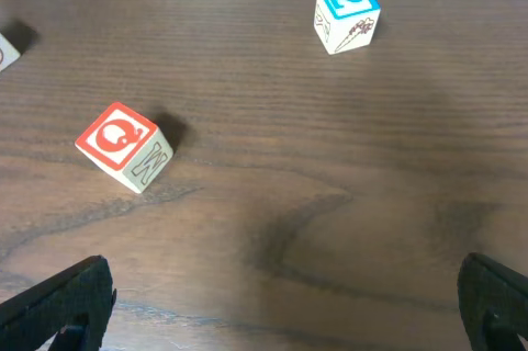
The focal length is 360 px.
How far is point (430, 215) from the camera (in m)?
0.186
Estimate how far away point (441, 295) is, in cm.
16.9
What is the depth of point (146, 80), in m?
0.224
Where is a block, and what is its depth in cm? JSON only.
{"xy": [123, 143], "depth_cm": 17.1}
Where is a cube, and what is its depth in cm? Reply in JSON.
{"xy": [347, 9], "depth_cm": 20.8}
